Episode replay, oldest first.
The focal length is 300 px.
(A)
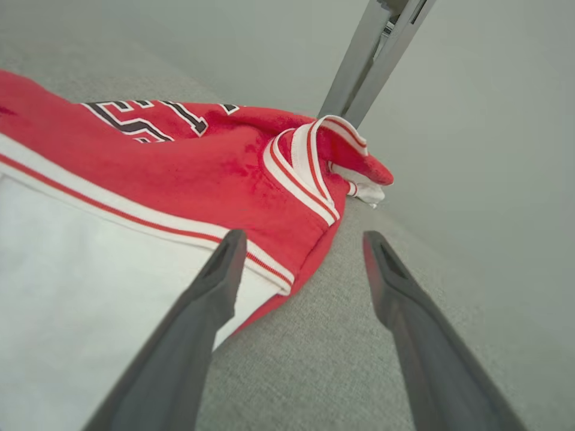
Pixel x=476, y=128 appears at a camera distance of 16.8 in.
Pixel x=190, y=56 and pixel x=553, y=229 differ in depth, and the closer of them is pixel x=553, y=229.
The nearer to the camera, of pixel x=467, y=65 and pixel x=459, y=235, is pixel x=467, y=65.
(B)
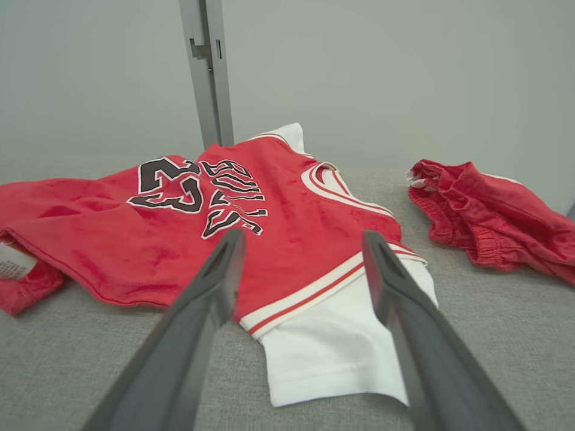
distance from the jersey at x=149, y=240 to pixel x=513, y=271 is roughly 12.3 in
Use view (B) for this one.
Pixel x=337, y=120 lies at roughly 26.7 in from the camera.
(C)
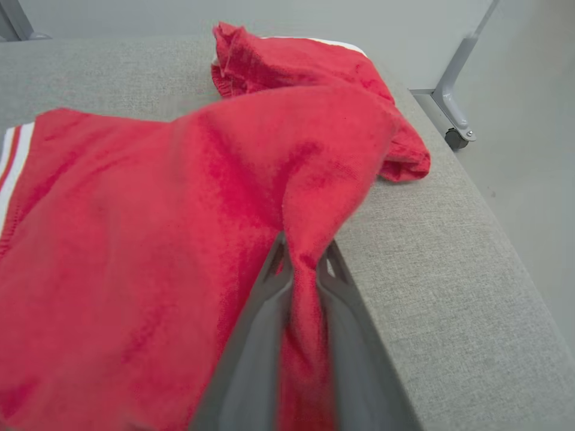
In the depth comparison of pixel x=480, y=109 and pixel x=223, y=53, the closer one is pixel x=223, y=53.
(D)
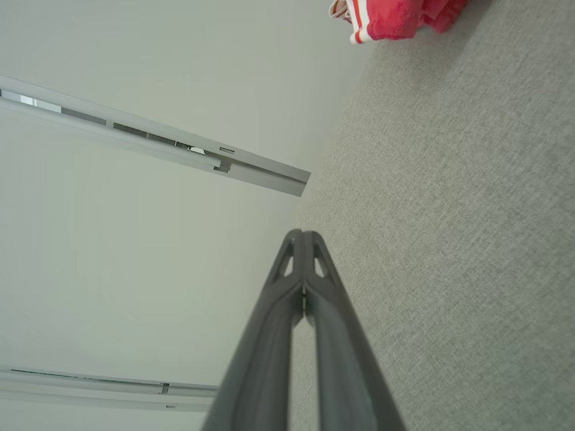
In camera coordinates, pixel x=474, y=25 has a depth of 7.2 in.
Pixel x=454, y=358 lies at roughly 5.8 in from the camera.
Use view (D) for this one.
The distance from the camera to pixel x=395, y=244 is 8.0 in.
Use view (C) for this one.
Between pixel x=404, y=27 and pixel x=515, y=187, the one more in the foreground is pixel x=404, y=27.
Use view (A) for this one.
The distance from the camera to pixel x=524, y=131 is 15.7 in.
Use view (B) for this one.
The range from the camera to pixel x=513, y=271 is 10.0 in.
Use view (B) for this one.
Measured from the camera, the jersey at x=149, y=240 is 9.5 in away.
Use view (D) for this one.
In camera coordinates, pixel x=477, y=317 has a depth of 5.5 in.
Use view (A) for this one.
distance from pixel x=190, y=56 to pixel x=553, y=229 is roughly 28.5 in
